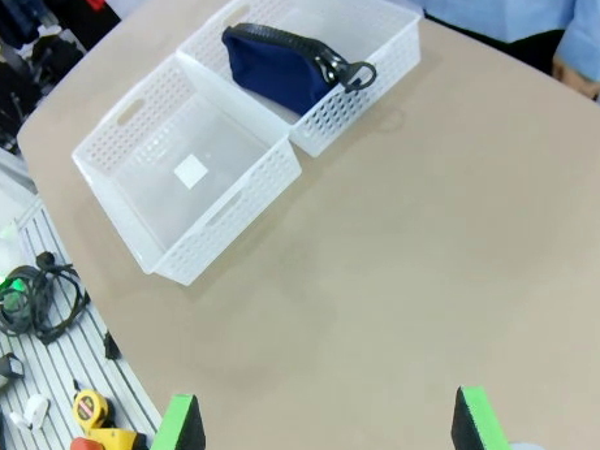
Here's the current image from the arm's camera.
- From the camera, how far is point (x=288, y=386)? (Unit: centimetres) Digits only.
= 44.3
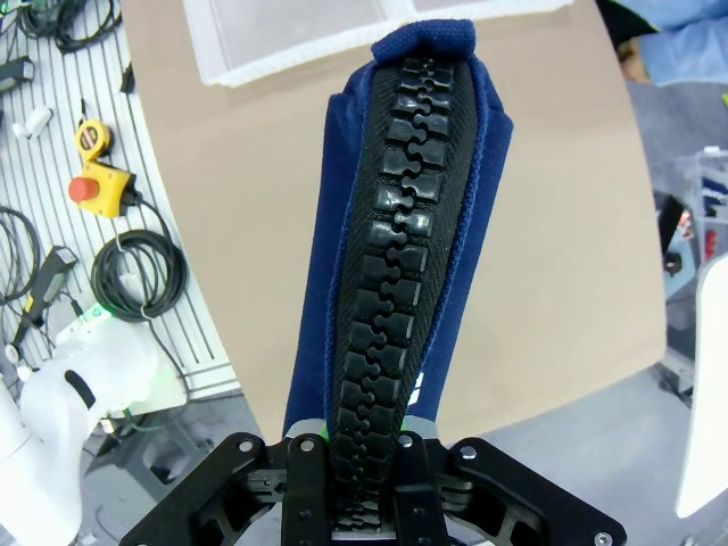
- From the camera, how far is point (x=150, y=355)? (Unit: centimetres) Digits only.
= 60.3
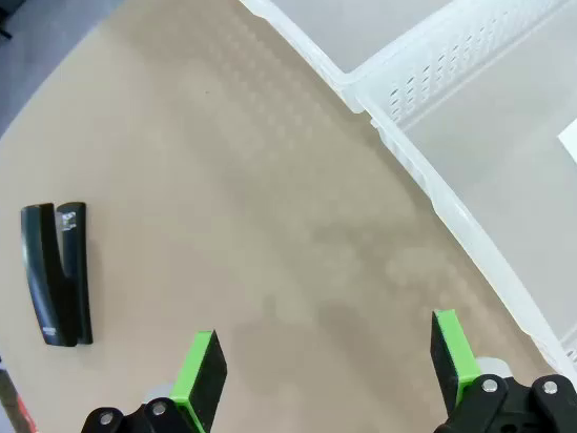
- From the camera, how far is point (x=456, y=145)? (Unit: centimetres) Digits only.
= 23.1
